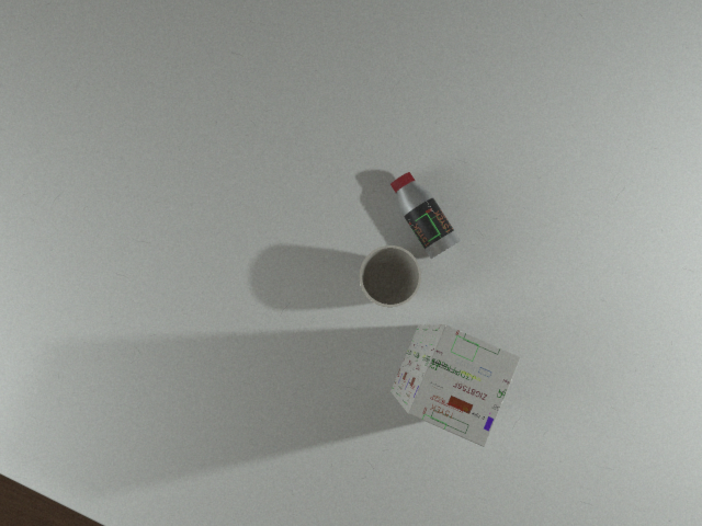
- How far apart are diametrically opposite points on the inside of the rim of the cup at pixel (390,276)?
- 6.7 cm
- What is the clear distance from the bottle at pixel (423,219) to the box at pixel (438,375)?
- 8.5 cm
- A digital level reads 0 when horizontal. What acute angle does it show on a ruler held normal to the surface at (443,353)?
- 90°
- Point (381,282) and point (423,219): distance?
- 10.0 cm
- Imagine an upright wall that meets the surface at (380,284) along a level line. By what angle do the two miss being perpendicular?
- 0°
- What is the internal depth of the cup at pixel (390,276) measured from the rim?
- 7.9 cm
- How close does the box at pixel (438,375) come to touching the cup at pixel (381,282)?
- 3.5 cm
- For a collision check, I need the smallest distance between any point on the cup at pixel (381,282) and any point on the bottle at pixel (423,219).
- 3.0 cm
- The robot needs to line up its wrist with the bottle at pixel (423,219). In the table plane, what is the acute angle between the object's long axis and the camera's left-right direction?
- 58°
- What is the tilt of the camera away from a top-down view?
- 6°
